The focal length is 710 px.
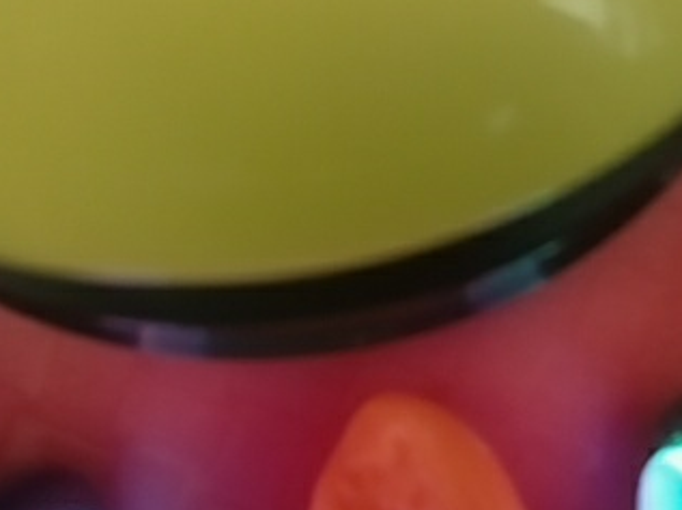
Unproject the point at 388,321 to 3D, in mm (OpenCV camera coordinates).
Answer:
(4, 6, 65)

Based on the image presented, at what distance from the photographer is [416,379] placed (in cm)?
6.6

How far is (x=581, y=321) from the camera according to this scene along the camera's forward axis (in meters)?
0.067

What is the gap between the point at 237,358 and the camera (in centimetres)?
6.6

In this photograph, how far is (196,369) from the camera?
66 millimetres

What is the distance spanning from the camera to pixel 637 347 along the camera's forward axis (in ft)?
0.220

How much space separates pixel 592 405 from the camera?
0.220 ft

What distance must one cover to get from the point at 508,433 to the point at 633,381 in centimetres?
1.3

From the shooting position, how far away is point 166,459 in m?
0.066

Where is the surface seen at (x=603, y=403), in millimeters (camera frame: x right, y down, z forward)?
(25, 14, 67)

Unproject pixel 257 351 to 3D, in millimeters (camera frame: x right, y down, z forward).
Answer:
(-8, 9, 66)

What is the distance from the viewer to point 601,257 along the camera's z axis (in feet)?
0.218

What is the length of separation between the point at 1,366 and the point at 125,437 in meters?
0.013

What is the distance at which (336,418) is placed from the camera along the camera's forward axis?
66 millimetres
